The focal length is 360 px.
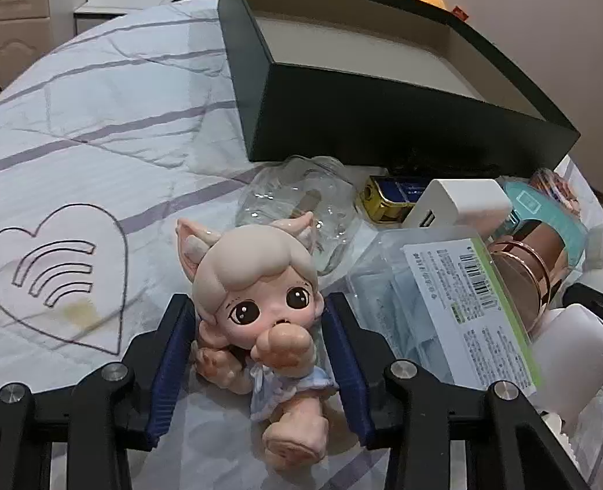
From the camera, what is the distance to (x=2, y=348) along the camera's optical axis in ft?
0.29

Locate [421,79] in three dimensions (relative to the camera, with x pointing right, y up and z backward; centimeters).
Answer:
(11.9, 15.3, -30.1)

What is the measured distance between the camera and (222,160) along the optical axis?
16.9 cm

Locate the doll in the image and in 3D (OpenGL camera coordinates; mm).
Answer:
(258,311), at (-12, -19, -98)

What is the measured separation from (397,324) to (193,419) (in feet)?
0.24

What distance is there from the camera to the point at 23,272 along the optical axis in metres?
0.10

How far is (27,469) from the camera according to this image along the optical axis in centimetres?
4.4

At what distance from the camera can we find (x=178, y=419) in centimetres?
9.9

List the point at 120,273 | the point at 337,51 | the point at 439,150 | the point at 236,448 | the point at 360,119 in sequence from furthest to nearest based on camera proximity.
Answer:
the point at 337,51 > the point at 439,150 > the point at 360,119 > the point at 120,273 > the point at 236,448

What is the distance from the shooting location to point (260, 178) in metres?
0.17

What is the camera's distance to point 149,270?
0.409ft

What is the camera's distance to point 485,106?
17.7 centimetres

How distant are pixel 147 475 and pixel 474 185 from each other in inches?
7.11

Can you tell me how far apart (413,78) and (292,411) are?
30.7 cm

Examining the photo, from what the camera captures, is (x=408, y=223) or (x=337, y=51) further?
(x=337, y=51)

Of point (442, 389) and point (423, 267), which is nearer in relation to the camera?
point (442, 389)

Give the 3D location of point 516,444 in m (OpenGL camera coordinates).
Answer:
(0.046, -0.042, -0.056)

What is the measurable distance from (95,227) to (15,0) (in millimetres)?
1069
